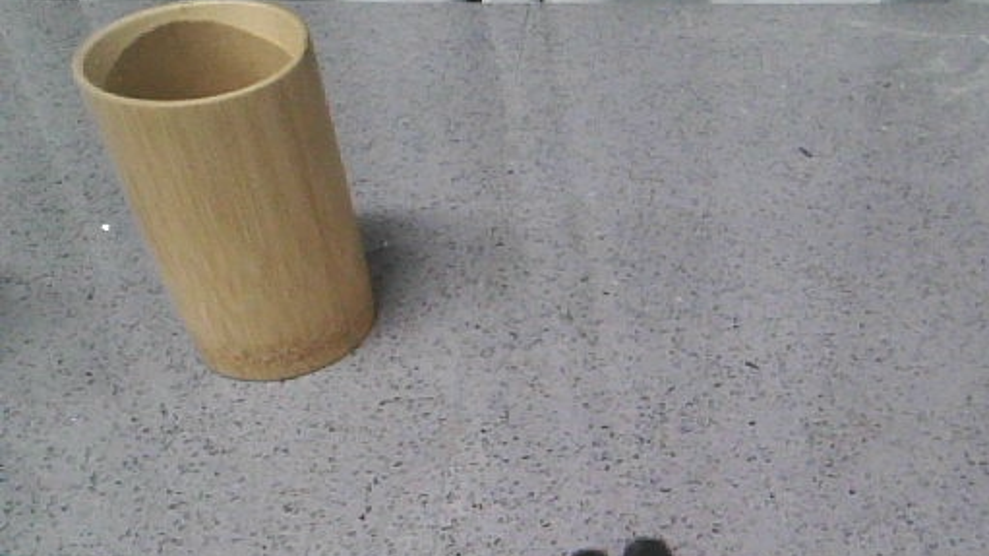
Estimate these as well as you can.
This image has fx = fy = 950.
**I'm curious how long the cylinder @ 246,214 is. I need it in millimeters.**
My estimate is 148 millimeters.

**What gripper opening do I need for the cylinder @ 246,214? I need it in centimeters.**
7.5 centimeters

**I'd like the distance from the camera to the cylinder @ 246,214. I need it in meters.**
It's about 0.340 meters away.

